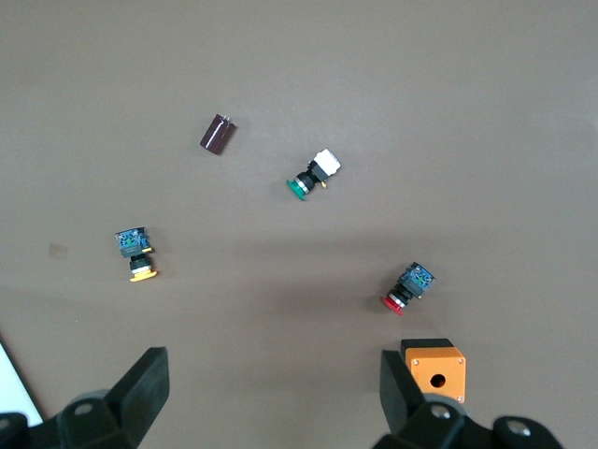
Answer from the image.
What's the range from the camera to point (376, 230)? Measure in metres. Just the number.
0.550
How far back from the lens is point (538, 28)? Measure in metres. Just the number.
0.505
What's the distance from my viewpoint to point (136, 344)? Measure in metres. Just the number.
0.587
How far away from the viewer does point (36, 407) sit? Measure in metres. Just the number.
0.606
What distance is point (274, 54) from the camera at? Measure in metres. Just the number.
0.521
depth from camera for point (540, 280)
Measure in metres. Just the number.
0.551
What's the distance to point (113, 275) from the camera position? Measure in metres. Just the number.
0.573
